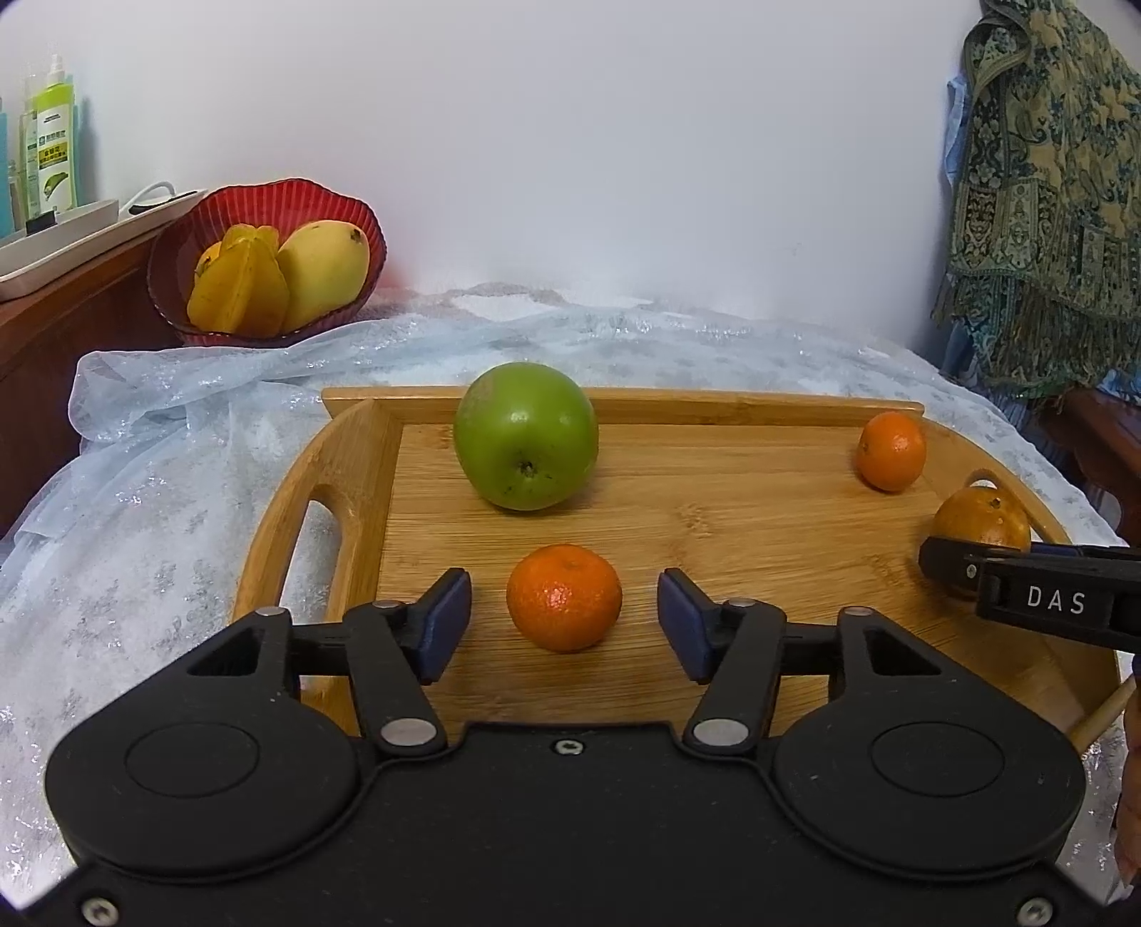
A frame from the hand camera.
1. Tell me the width of the tangerine at x=564, y=593 in the real world. In cm, please. Just the number.
3.6
2. Hey, how wide's the green apple? In cm, please. Just the number.
5.6
3. What depth does the camera see the green apple at? In cm, please. Just the number.
19.4
4. Quick check: how far is the green apple at x=525, y=433 from the bamboo tray at x=742, y=490? In cm, please. Just the number.
11.6
